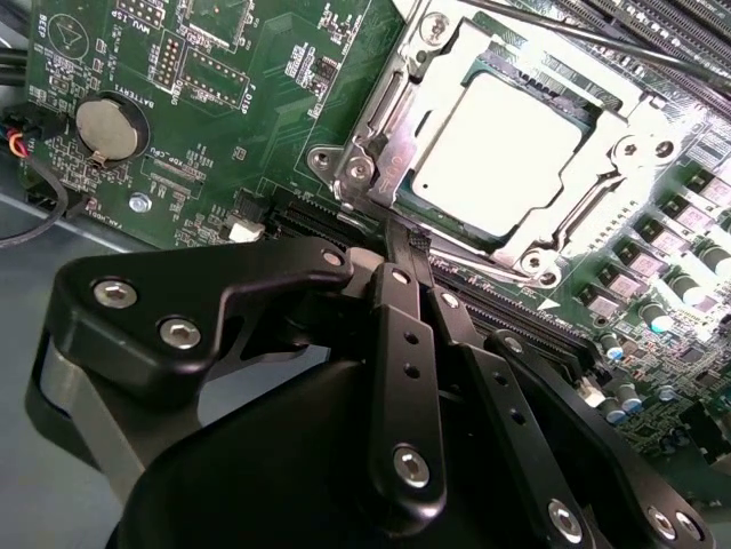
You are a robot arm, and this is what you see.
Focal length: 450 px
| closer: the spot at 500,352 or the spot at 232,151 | The spot at 500,352. |
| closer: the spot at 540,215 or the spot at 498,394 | The spot at 498,394. |
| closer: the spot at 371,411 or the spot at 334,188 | The spot at 371,411. |
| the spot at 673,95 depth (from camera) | 132 mm. |
